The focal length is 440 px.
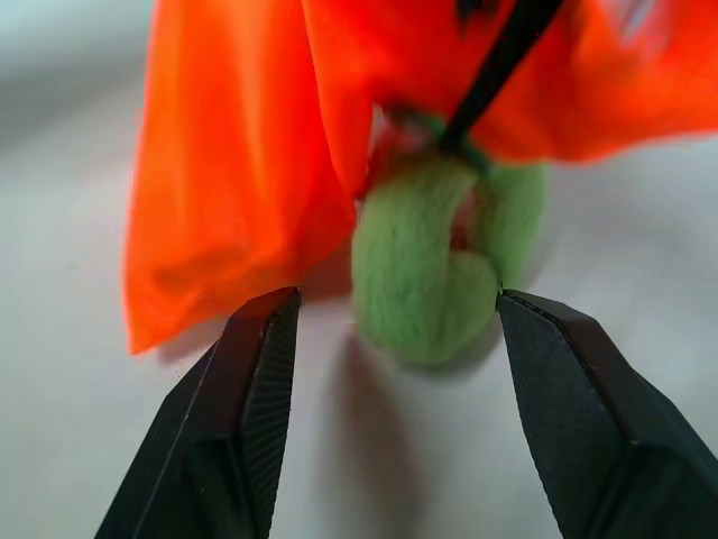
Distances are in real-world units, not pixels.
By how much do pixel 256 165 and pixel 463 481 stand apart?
0.278 ft

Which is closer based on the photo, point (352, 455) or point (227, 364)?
point (227, 364)

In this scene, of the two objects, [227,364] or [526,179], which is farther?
[526,179]

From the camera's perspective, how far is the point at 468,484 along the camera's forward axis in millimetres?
95

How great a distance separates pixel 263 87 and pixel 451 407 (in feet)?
0.28

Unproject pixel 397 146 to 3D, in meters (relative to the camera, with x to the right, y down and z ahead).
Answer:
(0.009, -0.026, 0.094)

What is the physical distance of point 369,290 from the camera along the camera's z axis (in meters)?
0.10

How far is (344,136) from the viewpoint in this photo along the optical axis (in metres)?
0.09

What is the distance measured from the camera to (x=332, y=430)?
0.11 meters

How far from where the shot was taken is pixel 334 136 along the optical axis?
0.09 metres

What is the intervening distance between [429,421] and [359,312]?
0.101ft

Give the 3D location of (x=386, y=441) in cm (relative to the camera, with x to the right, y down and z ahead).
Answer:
(0.8, 4.1, 10.4)

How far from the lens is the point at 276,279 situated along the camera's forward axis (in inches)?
4.32

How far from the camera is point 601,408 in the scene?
6.2 centimetres

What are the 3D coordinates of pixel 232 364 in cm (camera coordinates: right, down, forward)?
(-1.9, 1.5, 6.8)

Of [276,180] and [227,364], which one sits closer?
[227,364]

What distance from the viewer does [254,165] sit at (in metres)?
0.10

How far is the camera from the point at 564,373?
7.1cm

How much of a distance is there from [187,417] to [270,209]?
54 mm

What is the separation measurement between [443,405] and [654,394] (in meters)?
0.05
